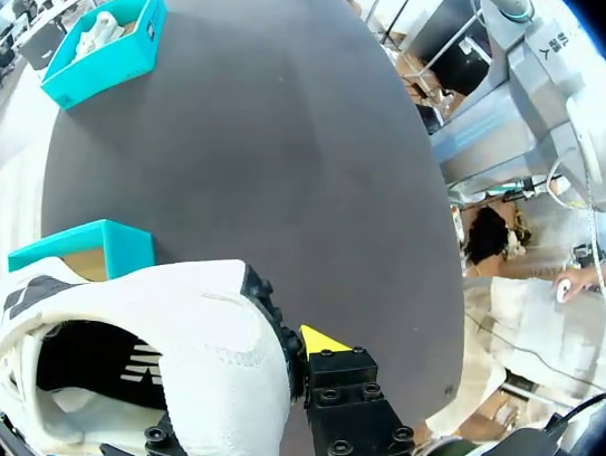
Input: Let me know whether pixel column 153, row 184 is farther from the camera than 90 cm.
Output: no
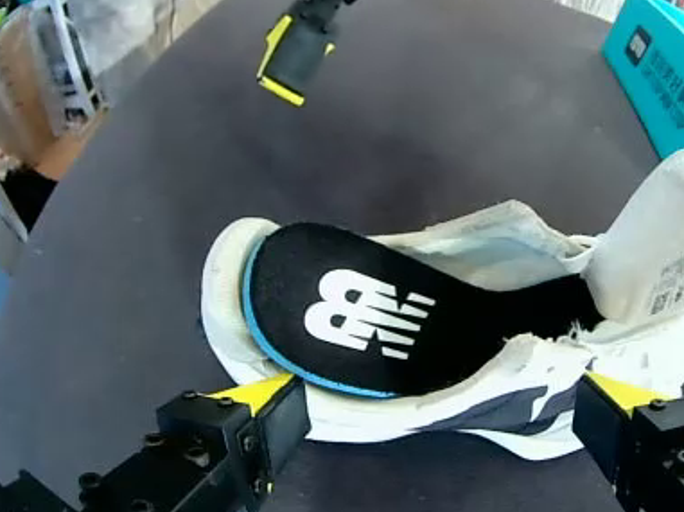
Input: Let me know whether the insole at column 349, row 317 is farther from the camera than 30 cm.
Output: no
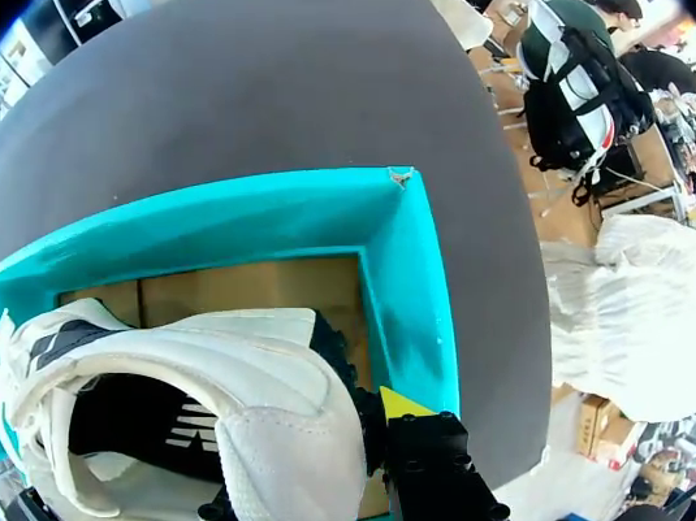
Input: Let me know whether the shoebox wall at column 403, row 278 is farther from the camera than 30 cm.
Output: no
